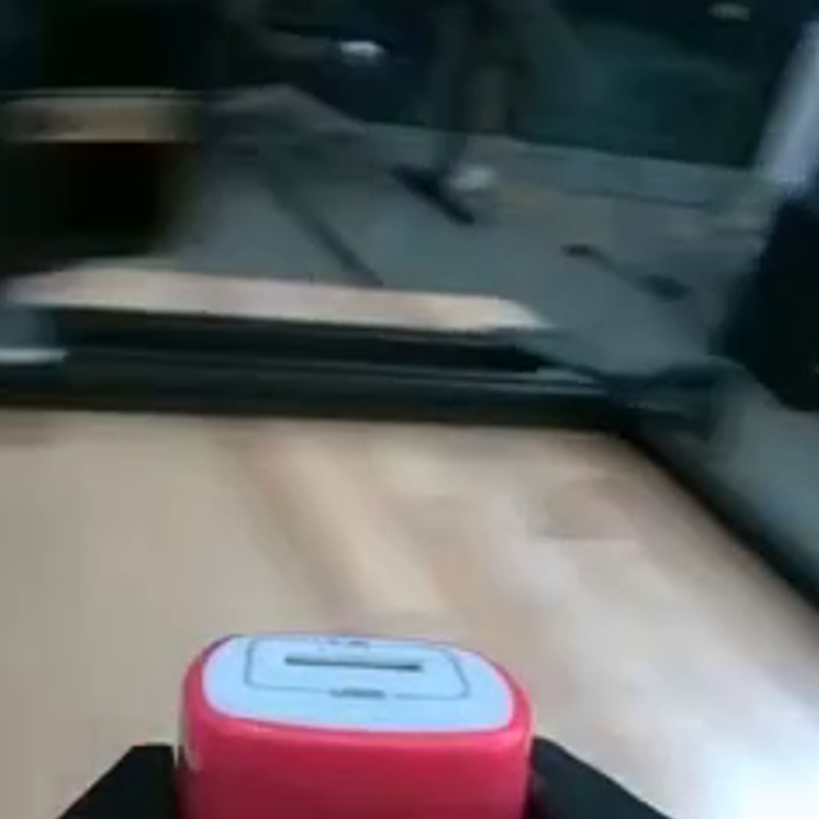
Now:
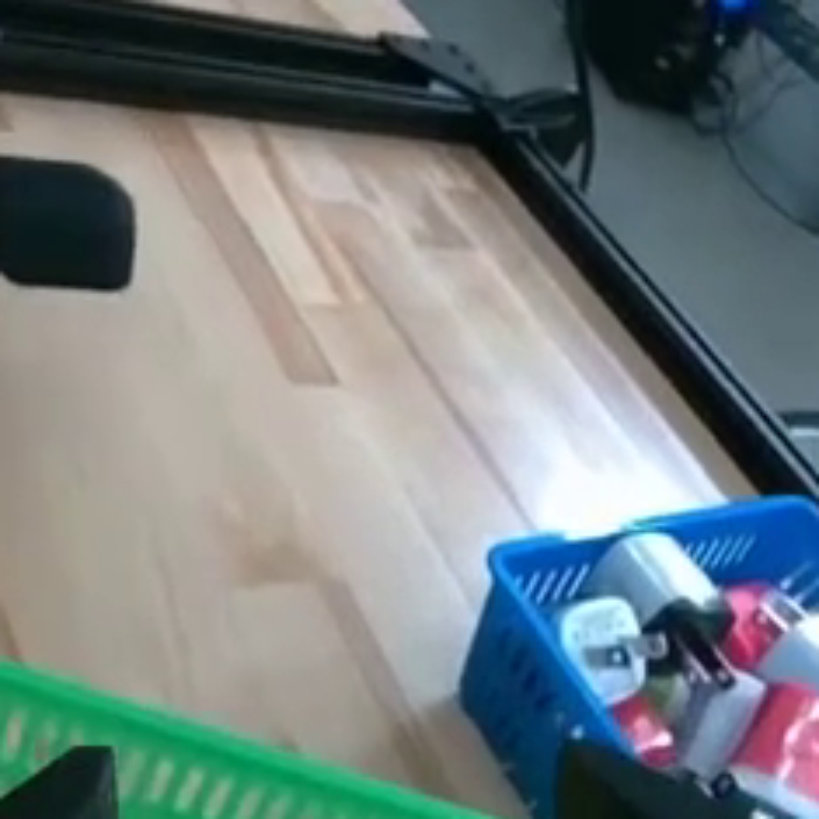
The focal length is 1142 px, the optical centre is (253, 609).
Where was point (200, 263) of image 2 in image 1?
[268, 570]
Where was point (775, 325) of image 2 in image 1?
out of view
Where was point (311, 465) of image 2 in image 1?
hidden
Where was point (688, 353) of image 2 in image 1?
out of view
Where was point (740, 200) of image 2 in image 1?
out of view
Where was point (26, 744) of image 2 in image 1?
out of view
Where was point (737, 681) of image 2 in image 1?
out of view
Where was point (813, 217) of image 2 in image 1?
out of view
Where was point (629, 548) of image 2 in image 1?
out of view
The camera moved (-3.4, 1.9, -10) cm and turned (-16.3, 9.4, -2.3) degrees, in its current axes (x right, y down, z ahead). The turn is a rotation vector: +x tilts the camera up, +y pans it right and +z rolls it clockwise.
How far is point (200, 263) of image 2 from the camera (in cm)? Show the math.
In image 1: (268, 570)
Lens distortion: small
With the camera's turn undone = (268, 570) rotated by (16.3, -9.4, 2.3) degrees = (82, 226)
Shift in x = 82 - 200 = -118 px
Pixels from centre = 82 - 253 = -171 px
Depth = (focal length * move right - pixels from centre * move ahead) / shift = (1142 * (-3.4) - (-171) * (-10)) / (-118) = (-3882.8 - 1710) / (-118) = -5592.8 / (-118) = 47.4 cm
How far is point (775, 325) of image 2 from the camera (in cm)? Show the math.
In image 1: out of view, so can't triangulate
Depth ≈ 258.6 cm
